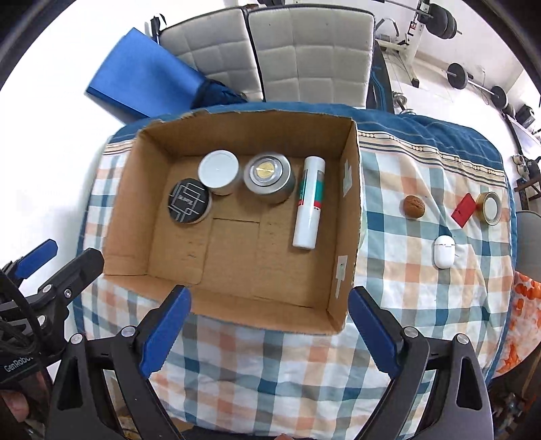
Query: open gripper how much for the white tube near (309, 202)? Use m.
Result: 0.032 metres
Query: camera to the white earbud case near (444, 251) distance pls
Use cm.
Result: 24.6 centimetres
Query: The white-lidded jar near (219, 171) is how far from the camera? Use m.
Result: 0.304 metres
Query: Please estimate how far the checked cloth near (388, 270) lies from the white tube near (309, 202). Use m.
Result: 0.161 metres
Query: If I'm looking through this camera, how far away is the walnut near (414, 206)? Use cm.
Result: 26.7 centimetres
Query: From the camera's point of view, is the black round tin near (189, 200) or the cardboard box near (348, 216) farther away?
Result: The black round tin
